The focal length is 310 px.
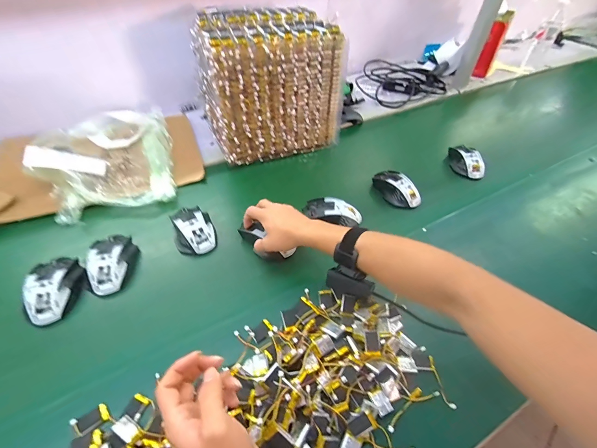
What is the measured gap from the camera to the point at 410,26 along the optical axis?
123.3 centimetres

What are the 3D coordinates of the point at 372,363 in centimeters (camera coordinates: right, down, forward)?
(9.9, 18.6, 41.2)

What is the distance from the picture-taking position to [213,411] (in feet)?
0.88

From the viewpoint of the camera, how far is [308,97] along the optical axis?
706 mm

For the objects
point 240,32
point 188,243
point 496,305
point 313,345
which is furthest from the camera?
point 240,32

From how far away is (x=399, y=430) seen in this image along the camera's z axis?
37.7 centimetres

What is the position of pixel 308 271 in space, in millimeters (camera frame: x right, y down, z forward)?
(19, 90, 580)

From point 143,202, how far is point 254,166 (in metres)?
0.27

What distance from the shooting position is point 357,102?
3.265ft

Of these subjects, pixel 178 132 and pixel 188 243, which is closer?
pixel 188 243

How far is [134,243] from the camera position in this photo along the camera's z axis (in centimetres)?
59.9

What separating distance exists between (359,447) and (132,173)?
676 millimetres

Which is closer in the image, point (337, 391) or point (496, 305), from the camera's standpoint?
point (496, 305)

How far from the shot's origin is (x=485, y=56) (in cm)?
115.3

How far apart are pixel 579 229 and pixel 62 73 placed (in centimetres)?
126.3

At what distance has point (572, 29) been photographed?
1.77 metres

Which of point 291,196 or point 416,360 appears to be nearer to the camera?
point 416,360

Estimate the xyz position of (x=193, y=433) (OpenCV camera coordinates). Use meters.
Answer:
(-0.090, 0.180, 0.266)

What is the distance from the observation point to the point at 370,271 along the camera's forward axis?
41.8cm

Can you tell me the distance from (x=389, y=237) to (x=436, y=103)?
2.841 ft

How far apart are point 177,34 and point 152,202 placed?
0.55 metres

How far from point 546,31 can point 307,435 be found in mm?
1589

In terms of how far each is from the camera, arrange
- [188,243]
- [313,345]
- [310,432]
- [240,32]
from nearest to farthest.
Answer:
[310,432], [313,345], [188,243], [240,32]
